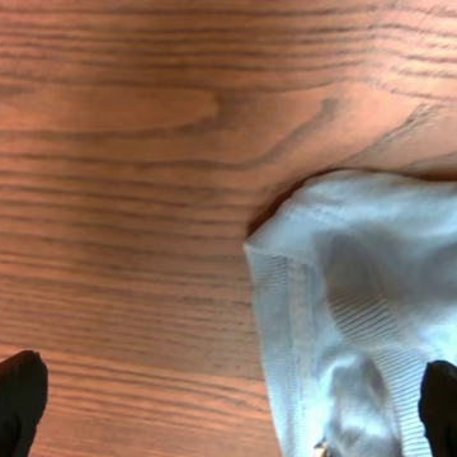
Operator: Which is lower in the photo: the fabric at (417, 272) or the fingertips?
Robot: In the photo, the fingertips appear lower than the fabric at (417, 272).
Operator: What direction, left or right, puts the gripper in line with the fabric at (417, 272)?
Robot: Relative to my fingers, the fabric at (417, 272) is on my right.
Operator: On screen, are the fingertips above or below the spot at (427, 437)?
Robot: In the picture, the fingertips are above the spot at (427, 437).
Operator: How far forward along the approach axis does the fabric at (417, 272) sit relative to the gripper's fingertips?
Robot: The along-axis distance from the fingertips to the fabric at (417, 272) works out to 5.6 centimetres.
